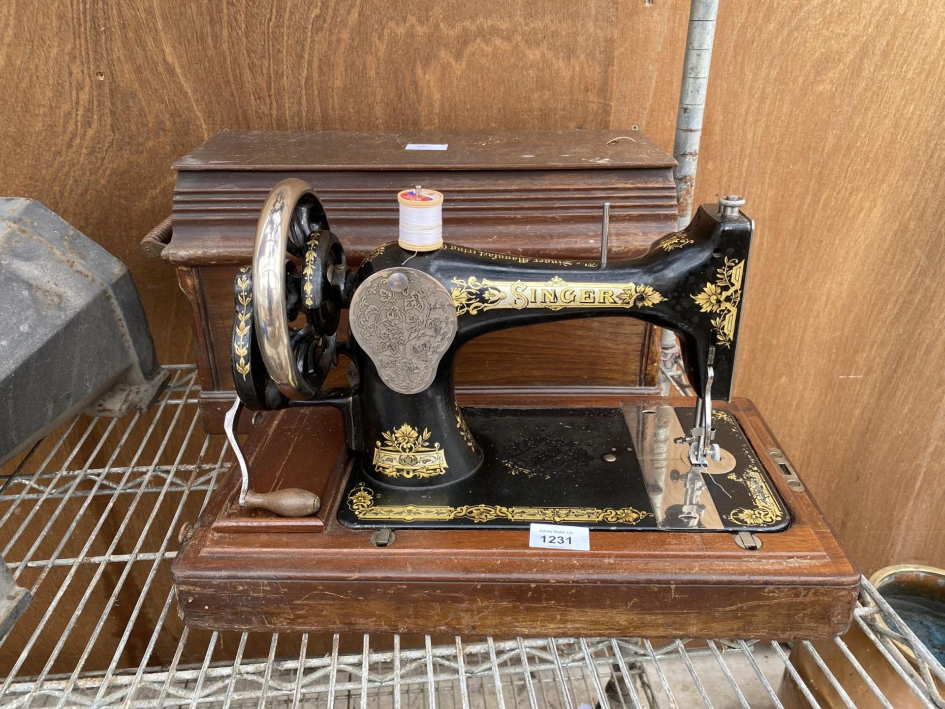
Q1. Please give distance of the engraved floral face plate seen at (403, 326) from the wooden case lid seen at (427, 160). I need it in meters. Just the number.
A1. 0.216

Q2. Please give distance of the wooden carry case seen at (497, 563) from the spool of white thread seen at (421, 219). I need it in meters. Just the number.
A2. 0.254

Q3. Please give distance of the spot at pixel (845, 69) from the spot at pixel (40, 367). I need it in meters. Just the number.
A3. 0.815

